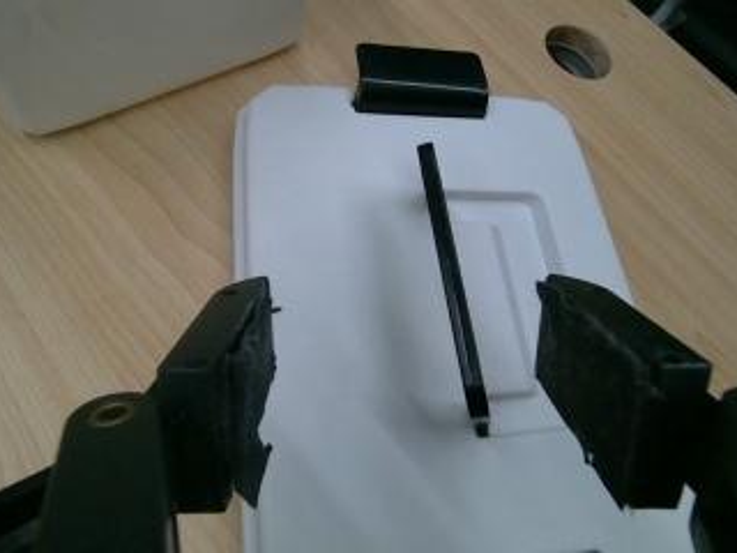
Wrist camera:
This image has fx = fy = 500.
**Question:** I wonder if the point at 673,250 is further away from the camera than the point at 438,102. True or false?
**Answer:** true

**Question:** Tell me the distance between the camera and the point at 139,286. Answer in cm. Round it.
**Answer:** 21 cm

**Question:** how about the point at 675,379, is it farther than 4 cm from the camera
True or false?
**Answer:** true

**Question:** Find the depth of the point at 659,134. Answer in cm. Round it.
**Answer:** 32 cm

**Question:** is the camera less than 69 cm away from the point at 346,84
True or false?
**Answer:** true

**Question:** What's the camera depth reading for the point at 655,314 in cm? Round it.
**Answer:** 27 cm

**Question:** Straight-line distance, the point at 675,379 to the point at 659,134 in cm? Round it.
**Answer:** 31 cm

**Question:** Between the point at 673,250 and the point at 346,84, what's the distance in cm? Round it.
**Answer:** 21 cm

